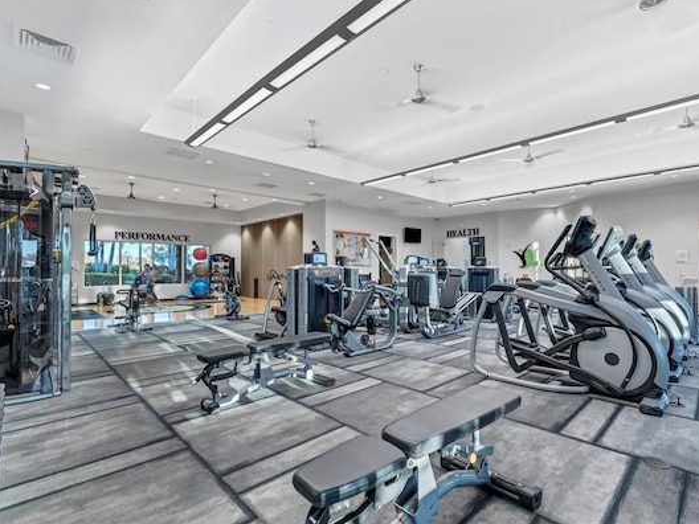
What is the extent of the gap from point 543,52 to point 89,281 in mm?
14877

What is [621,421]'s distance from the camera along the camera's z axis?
8.96 feet

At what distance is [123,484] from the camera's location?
7.20 ft

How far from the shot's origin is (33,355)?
12.8ft

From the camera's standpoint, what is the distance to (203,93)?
17.2 feet

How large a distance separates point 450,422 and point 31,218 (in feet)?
14.4

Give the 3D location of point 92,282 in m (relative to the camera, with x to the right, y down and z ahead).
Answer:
(-8.78, 0.69, 13.57)

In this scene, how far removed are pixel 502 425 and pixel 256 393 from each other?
2190 mm

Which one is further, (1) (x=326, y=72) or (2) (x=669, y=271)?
(2) (x=669, y=271)

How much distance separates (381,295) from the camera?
5.27m

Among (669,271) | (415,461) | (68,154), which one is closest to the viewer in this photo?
(415,461)

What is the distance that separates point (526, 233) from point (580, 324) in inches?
361

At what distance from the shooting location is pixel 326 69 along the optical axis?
14.9 feet

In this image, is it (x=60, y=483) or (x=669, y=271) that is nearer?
(x=60, y=483)

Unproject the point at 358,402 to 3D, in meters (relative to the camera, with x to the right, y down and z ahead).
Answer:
(0.09, 1.23, 3.28)

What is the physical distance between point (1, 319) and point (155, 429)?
2.21 m

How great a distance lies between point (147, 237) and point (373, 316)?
40.0 feet

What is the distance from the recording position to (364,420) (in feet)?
9.52

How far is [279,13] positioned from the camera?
11.6 ft

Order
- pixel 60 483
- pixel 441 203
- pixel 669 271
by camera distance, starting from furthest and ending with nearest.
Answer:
pixel 441 203
pixel 669 271
pixel 60 483

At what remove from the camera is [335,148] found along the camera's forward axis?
25.1 ft

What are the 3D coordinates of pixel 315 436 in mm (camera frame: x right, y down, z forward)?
(-227, 1228, 2673)

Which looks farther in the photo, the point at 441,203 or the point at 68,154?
the point at 441,203
